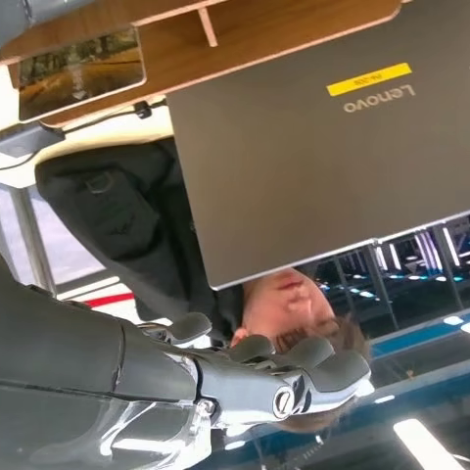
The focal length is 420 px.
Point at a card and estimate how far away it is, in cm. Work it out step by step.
Location: (79, 64)
Endpoints: (18, 92), (139, 56)
Apparent span = sqrt((139 - 18)^2 + (92 - 56)^2) = 126 px
True span ≈ 5.4 cm
Depth = focal length * true span / apparent span = 420 * 5.4 / 126 = 18.0 cm
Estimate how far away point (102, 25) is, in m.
0.186
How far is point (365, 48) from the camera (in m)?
0.397
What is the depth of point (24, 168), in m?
0.568
